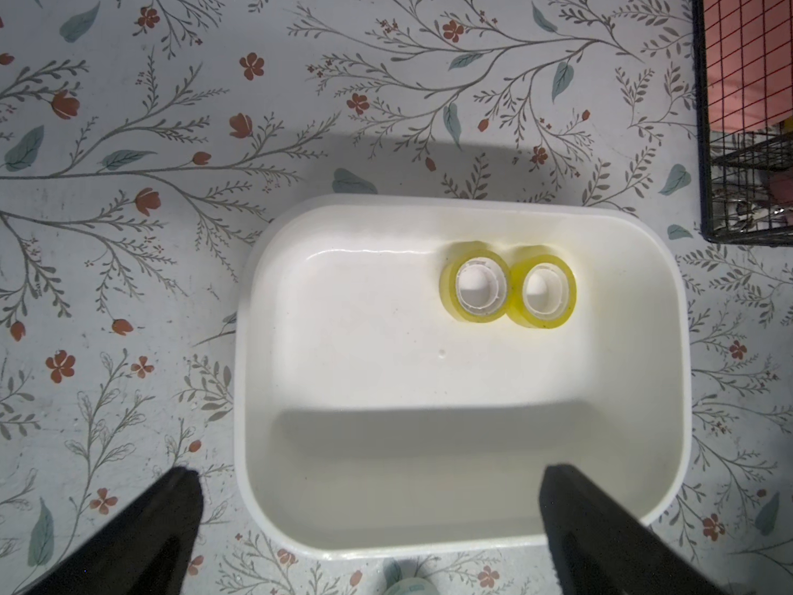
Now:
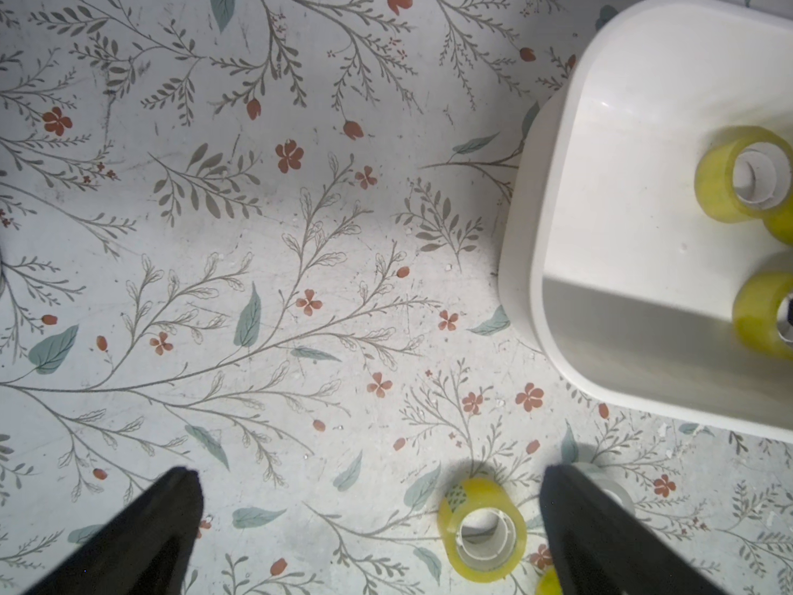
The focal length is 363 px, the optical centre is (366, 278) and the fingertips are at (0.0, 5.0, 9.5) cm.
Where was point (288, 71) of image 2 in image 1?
[48, 288]
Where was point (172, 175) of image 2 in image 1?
out of view
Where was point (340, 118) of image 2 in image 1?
[107, 319]
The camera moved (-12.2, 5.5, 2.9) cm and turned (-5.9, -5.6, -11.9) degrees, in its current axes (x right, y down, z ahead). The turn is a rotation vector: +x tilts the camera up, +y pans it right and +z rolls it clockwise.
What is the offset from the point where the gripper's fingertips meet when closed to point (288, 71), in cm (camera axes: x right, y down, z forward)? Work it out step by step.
In image 1: (48, 288)
Lens distortion: small
Corrected for the turn = (48, 288) rotated by (5.9, 5.6, 11.9) degrees = (111, 193)
Disparity in x = 111 - 288 = -177 px
Pixels from centre = 111 - 366 = -255 px
Depth = (focal length * move right - pixels from centre * move ahead) / disparity = (363 * (-12.2) - (-255) * 2.9) / (-177) = (-4428.6 - (-739.5)) / (-177) = -3689.1 / (-177) = 20.8 cm
Right of the camera ≈ -4.4 cm
Down from the camera ≈ -11.1 cm
Offset = (right, down, depth) - fingertips = (-4.4, -11.1, 20.8) - (0.0, 5.0, 9.5) = (-4.4, -16.1, 11.3) cm
Between the fingers? no
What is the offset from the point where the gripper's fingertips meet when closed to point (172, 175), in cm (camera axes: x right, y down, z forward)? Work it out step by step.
In image 1: out of view, so can't triangulate
Depth ≈ 20.7 cm
Right of the camera ≈ -11.1 cm
Down from the camera ≈ -5.5 cm
Offset = (right, down, depth) - fingertips = (-11.1, -5.5, 20.7) - (0.0, 5.0, 9.5) = (-11.1, -10.5, 11.2) cm
Between the fingers? no
